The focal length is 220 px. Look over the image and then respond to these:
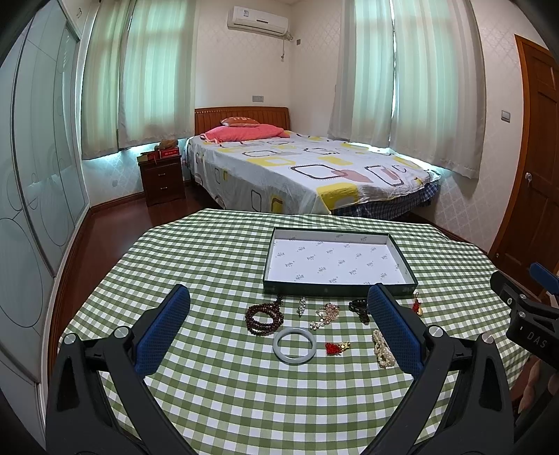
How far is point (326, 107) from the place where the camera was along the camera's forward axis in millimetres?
2278

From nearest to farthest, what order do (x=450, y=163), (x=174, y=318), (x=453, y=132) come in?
(x=174, y=318) → (x=453, y=132) → (x=450, y=163)

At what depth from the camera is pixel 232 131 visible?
2086mm

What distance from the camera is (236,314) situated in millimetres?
363

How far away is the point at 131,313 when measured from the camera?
327mm

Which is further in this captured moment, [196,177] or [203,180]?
[196,177]

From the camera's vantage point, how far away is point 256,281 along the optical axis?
17.52 inches

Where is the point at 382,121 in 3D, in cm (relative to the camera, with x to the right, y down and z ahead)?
(96.4, -97.0, 168.0)

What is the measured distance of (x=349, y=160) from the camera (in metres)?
1.310

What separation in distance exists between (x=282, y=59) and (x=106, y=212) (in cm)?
305.4

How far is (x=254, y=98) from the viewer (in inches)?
99.54

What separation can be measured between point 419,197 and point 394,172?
0.311 metres

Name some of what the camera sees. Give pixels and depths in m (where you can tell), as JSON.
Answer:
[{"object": "nightstand", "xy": [162, 179], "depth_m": 1.947}, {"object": "red tassel charm", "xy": [336, 348], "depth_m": 0.295}, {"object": "glass wardrobe", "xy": [35, 196]}, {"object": "pale jade bangle", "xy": [294, 345]}, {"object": "pearl string", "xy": [383, 350]}, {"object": "round table", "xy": [210, 266], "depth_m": 0.477}]

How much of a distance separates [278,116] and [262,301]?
2933 mm

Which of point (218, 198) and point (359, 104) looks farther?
point (359, 104)

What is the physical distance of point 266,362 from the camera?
0.281 m

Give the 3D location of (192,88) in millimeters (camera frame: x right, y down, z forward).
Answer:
(-972, -1528, 1897)

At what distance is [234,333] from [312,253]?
28.3 centimetres
